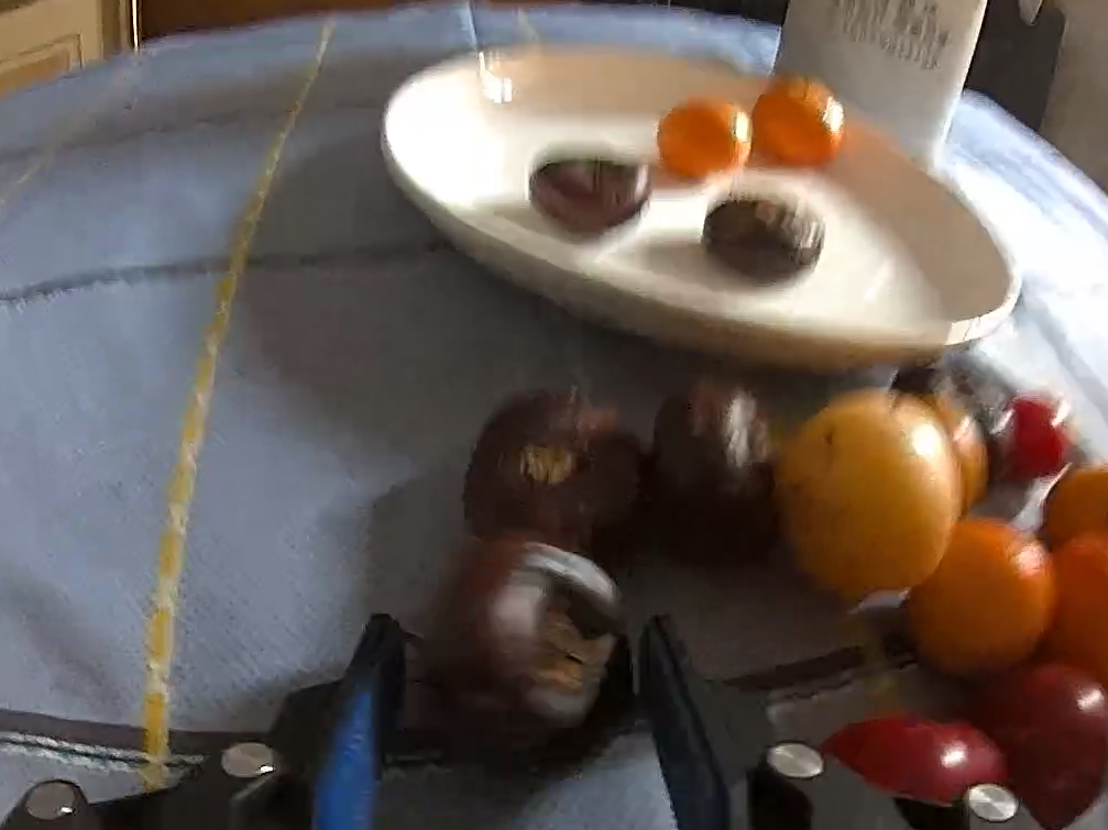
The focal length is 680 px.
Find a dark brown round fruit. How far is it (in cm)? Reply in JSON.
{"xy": [557, 464], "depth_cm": 14.0}
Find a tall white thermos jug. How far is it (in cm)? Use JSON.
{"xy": [887, 2], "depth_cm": 30.2}
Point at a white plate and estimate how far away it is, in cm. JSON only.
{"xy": [911, 276], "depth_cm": 23.9}
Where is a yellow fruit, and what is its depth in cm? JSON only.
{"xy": [868, 489], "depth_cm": 11.9}
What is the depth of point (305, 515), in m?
0.154
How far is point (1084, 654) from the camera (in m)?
0.108
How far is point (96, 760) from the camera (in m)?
0.109
